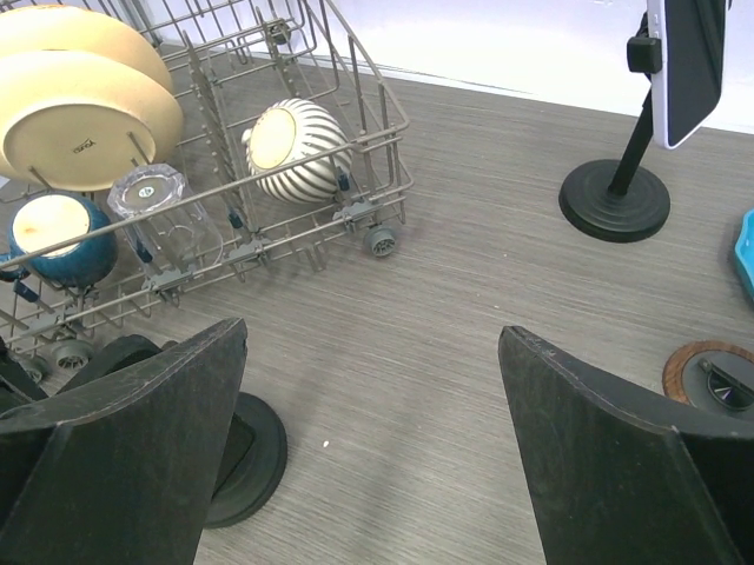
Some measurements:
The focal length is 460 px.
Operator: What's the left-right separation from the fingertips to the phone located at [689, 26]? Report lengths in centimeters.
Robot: Should be 22.7 centimeters to the right.
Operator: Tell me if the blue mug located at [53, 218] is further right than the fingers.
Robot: No.
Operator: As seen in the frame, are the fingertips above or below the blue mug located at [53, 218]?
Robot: The fingertips appear below the blue mug located at [53, 218] in the frame.
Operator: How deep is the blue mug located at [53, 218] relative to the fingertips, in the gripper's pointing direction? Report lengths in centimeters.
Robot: The blue mug located at [53, 218] is 22.3 centimeters ahead.
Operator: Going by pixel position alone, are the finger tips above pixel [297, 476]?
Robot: Yes.
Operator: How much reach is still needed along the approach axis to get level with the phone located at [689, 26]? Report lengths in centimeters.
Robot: Close to 27.4 centimeters.
